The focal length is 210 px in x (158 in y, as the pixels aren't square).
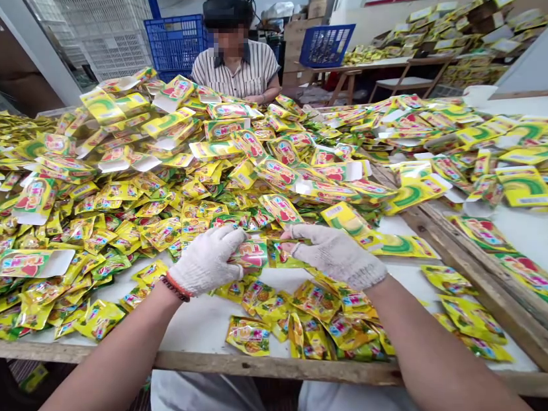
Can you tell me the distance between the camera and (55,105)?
2.01 metres

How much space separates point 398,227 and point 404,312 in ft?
0.91

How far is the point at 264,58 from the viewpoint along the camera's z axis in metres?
0.96

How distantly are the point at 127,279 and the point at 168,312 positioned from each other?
0.17 meters

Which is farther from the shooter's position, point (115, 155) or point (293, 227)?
point (115, 155)

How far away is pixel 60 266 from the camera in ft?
0.92

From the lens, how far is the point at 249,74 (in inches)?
38.54

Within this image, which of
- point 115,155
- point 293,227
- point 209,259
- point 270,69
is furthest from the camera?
point 270,69

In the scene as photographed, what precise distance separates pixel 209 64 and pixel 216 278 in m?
1.25

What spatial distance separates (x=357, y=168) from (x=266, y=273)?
37.0 cm

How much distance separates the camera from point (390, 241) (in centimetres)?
45.8

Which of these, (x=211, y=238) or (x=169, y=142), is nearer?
(x=211, y=238)

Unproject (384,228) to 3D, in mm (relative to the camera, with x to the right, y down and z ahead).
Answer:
(212, 60, 502)

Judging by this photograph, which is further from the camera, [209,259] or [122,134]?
[122,134]

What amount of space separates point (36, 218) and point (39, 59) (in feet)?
7.42

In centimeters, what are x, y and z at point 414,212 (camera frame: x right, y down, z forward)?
(27.0, 1.6, 51.5)

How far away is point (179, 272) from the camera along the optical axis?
0.27 meters

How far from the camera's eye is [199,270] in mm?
274

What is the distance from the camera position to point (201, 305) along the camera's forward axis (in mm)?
330

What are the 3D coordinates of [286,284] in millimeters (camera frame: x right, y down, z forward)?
(16, 176, 380)

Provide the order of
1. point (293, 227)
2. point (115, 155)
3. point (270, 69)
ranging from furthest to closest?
point (270, 69) → point (115, 155) → point (293, 227)

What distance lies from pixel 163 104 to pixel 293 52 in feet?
13.64

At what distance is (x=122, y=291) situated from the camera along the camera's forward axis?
322 millimetres
